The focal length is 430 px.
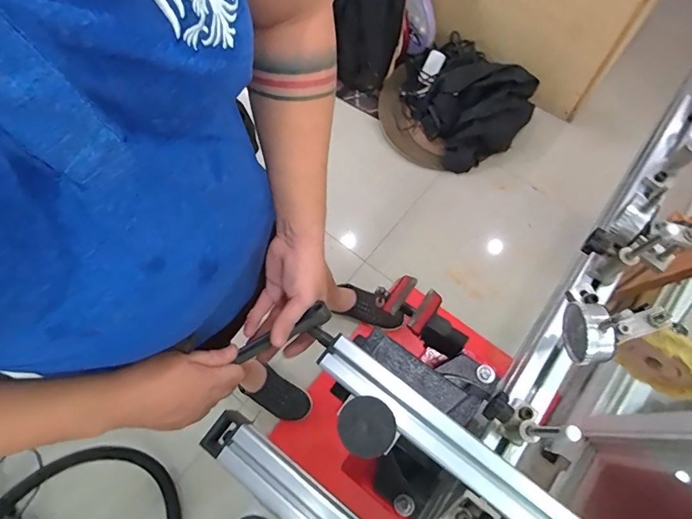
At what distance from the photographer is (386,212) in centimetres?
155.6

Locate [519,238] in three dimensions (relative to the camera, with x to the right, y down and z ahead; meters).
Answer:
(0.596, -0.071, 1.472)

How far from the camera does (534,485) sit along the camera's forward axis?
382 mm

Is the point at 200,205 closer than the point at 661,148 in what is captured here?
Yes

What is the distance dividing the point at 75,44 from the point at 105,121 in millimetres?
40

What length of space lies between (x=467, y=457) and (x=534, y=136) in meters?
1.459

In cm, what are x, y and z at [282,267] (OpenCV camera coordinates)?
(-7.9, 1.0, 53.2)

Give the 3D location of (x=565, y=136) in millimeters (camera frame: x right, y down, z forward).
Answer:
(833, -469, 1626)

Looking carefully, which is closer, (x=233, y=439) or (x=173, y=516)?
(x=233, y=439)

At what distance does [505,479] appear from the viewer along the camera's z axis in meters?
0.386

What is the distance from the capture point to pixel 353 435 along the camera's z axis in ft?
1.165

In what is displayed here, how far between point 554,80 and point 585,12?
24.2 centimetres

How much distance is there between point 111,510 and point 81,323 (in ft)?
4.127

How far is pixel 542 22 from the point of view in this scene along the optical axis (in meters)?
1.345

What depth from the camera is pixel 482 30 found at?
1.516 meters

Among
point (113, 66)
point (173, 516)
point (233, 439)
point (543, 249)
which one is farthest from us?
point (543, 249)

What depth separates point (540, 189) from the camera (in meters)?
1.518

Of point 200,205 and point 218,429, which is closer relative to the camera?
point 200,205

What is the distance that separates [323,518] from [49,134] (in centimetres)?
36.4

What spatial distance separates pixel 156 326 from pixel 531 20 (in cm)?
146.9

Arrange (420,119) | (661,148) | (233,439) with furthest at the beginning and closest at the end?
(420,119)
(661,148)
(233,439)

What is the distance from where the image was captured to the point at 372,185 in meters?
1.589

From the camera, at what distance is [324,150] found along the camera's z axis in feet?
1.593
